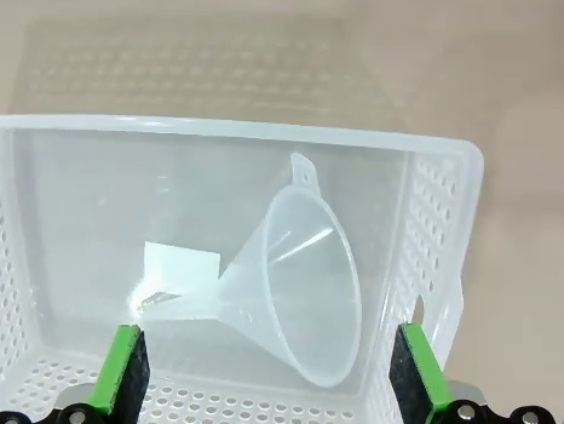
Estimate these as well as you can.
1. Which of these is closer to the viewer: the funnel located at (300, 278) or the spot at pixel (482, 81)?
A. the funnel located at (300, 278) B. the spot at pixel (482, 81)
B.
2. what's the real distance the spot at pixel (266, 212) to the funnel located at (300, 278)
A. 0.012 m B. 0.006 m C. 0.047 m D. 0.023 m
C.
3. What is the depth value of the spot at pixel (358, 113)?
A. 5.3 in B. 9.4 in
B.
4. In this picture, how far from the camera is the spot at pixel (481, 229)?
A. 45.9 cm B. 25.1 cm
B.
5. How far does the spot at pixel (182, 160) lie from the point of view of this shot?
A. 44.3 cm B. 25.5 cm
B.
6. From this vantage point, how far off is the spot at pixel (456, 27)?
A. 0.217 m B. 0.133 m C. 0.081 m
A.
